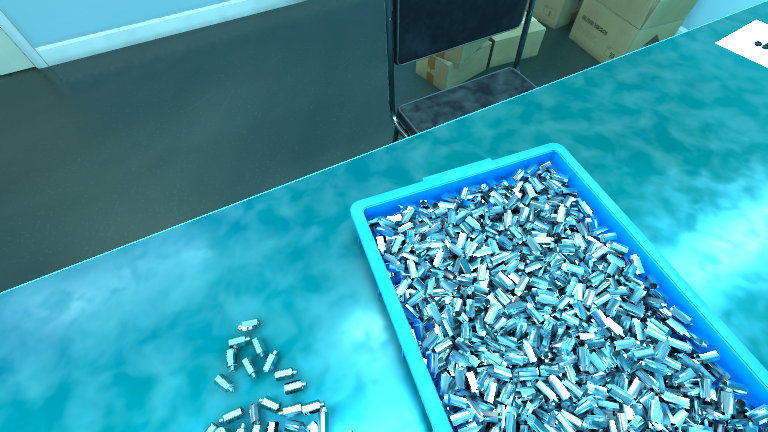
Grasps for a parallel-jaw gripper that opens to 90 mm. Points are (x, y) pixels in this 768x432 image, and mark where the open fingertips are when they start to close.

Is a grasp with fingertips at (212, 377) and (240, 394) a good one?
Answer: Yes

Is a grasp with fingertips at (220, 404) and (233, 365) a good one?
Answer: No

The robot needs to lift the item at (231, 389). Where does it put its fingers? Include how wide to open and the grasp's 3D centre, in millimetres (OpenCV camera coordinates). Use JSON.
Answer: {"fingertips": [[213, 376], [241, 393]], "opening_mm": 37, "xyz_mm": [-159, 171, 368]}

